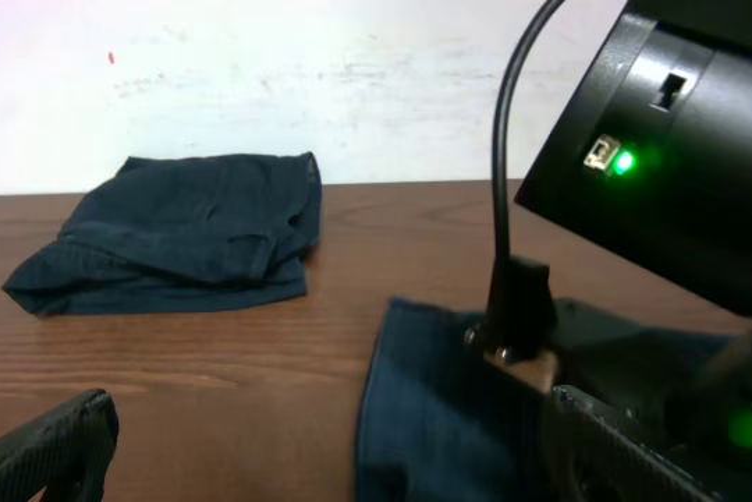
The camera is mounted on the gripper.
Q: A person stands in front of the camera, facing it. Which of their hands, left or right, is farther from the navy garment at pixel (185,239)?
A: left
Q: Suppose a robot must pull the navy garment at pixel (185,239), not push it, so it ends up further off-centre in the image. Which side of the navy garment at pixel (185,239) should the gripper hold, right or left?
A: left
